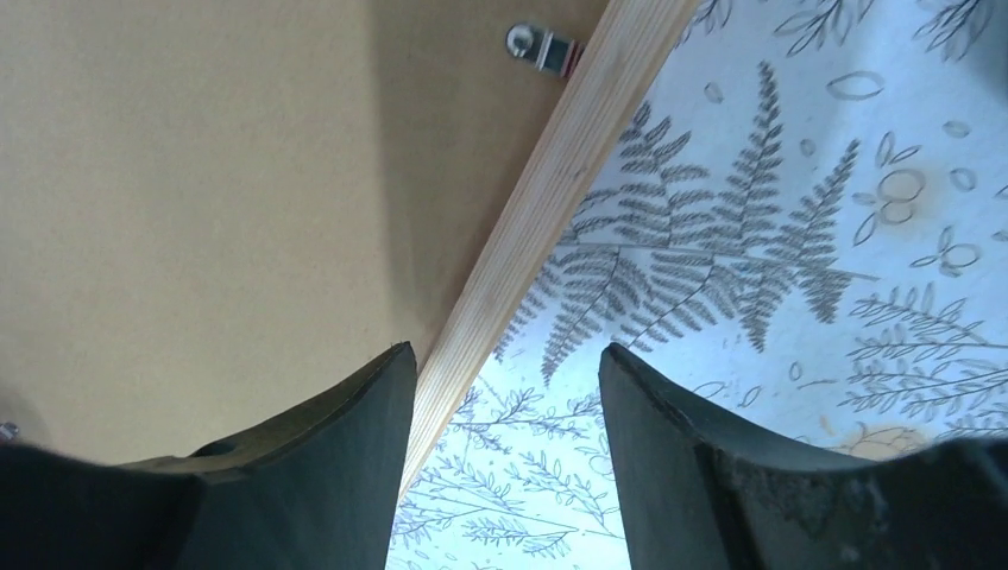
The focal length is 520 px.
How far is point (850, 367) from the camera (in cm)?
14.5
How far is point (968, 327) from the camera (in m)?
0.13
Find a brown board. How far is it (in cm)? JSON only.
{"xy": [264, 151], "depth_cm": 14.1}
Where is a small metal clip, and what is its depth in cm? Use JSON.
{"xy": [550, 52], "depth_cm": 11.8}
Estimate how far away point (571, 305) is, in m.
0.16
